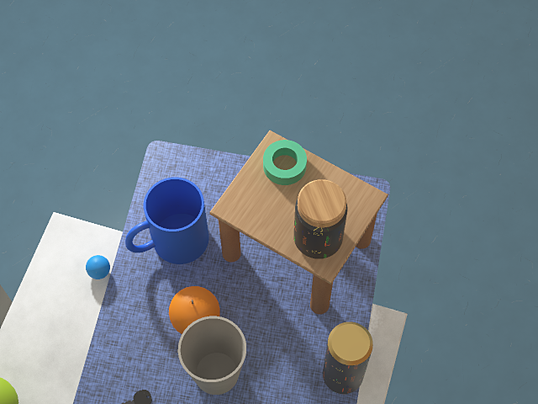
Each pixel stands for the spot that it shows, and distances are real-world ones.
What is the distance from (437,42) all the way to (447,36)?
0.104ft

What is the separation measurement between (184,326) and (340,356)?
0.718ft

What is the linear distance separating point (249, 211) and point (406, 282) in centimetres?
93.8

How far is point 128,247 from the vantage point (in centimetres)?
124.8

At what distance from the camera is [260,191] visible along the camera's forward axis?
1.196 meters

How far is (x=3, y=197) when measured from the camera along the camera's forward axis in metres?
2.143

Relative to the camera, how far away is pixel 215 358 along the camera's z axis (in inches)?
48.62

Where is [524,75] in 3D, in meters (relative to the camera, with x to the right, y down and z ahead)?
(0.614, -0.305, 2.287)

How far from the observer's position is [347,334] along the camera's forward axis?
1114mm

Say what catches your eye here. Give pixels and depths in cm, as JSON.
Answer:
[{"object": "ball", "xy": [97, 267], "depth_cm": 126.3}]

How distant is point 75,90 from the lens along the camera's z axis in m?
2.270

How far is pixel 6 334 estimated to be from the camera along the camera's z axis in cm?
125.5

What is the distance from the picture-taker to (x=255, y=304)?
4.176 feet

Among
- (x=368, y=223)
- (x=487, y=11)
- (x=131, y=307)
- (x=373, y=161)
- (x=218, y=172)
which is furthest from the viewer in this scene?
(x=487, y=11)

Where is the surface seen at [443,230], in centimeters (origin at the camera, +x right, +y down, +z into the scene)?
(38.7, 6.2, 210.5)

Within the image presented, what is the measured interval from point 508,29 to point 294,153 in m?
1.326

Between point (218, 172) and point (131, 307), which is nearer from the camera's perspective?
point (131, 307)

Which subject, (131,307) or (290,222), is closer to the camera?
(290,222)
